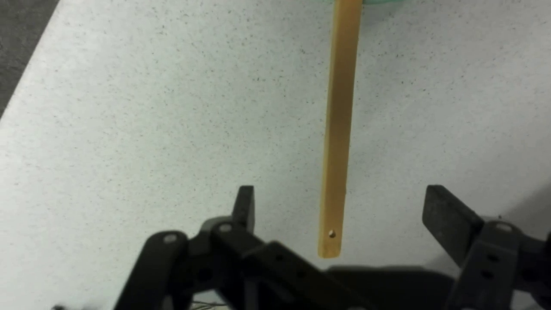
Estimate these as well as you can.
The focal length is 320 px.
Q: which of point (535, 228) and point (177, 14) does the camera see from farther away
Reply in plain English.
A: Looking at point (535, 228) and point (177, 14), the one further back is point (535, 228).
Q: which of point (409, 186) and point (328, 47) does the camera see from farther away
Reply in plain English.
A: Looking at point (409, 186) and point (328, 47), the one further back is point (409, 186).
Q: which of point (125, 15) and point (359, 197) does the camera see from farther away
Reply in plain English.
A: Looking at point (125, 15) and point (359, 197), the one further back is point (359, 197).
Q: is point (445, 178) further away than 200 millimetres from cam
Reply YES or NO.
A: YES
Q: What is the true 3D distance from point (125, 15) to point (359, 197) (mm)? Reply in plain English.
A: The distance from point (125, 15) to point (359, 197) is 334 millimetres.
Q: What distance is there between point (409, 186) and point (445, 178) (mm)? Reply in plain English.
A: The Euclidean distance from point (409, 186) to point (445, 178) measures 50 millimetres.
